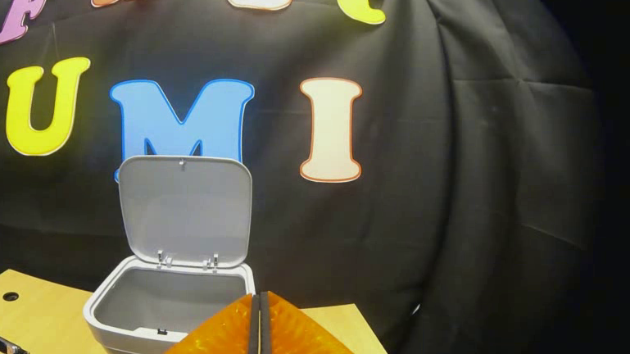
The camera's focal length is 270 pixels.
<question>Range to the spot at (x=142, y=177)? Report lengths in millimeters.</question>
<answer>Around 299 millimeters.</answer>
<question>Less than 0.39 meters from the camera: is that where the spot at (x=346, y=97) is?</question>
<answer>No.</answer>
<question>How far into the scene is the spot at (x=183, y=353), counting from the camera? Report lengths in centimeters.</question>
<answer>Around 6.8 centimeters.</answer>
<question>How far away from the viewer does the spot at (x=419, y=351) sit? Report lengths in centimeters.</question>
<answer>Around 67.5 centimeters.</answer>
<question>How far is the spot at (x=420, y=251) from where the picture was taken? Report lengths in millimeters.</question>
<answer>Around 771 millimeters.</answer>
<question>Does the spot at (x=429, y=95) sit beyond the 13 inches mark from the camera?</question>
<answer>Yes.</answer>
